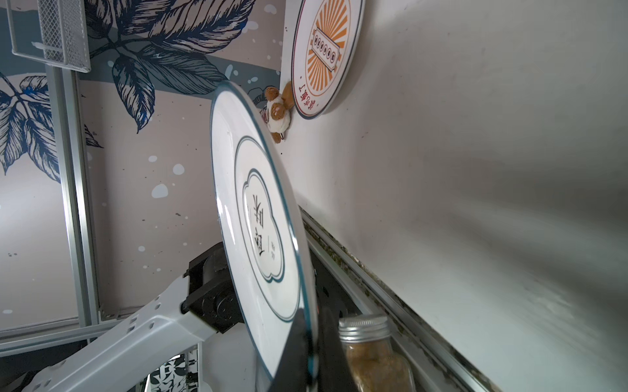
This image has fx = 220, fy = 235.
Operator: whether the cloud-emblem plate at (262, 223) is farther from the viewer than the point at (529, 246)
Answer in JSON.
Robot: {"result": true}
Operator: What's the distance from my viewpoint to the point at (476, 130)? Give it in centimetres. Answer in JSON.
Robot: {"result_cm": 12.6}
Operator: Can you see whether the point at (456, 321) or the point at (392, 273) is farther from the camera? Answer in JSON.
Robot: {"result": "point at (392, 273)"}
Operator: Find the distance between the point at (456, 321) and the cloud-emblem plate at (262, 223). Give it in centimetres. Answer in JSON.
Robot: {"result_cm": 13.6}
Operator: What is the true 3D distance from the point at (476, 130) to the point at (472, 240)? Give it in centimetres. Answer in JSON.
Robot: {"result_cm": 5.9}
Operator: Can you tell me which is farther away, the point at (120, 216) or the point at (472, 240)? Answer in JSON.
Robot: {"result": "point at (120, 216)"}
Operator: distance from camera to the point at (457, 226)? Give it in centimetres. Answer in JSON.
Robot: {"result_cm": 13.6}
